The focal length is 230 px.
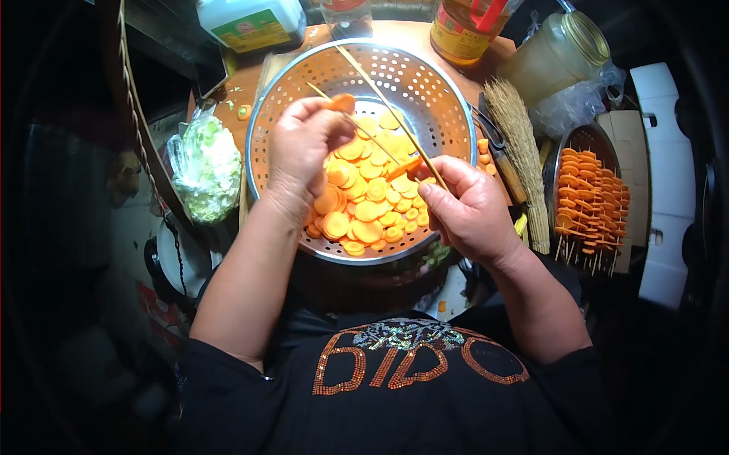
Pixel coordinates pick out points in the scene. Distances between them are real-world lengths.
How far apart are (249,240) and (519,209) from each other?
493mm

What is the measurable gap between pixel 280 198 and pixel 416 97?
290 mm

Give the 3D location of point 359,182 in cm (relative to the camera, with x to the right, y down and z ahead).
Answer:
(-1.4, -6.1, 38.9)

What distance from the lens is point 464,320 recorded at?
388mm

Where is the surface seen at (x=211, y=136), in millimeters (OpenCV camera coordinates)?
(-288, -151, 344)

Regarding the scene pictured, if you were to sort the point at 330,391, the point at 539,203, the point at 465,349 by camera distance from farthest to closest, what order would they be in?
1. the point at 539,203
2. the point at 465,349
3. the point at 330,391

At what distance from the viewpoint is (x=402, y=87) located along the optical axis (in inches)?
13.79

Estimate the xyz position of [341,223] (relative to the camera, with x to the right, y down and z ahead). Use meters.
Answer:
(-0.039, 0.007, 0.362)

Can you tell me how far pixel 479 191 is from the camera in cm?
18.7

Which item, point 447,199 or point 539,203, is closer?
point 447,199

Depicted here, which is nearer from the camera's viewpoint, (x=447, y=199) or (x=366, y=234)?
(x=447, y=199)

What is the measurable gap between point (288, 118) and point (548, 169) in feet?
1.567

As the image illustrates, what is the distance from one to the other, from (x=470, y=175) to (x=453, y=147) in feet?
0.563

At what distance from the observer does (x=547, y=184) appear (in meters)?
0.365

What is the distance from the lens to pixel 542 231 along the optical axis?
0.372 meters

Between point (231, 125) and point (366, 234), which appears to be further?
point (231, 125)

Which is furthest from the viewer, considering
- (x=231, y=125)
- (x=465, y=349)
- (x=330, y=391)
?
(x=231, y=125)

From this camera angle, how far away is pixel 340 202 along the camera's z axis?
378 mm

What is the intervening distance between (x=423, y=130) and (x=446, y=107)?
0.067 m

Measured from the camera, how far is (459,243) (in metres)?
0.193

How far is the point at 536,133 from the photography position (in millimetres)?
446

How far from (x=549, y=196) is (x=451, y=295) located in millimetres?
466

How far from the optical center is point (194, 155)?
327 millimetres
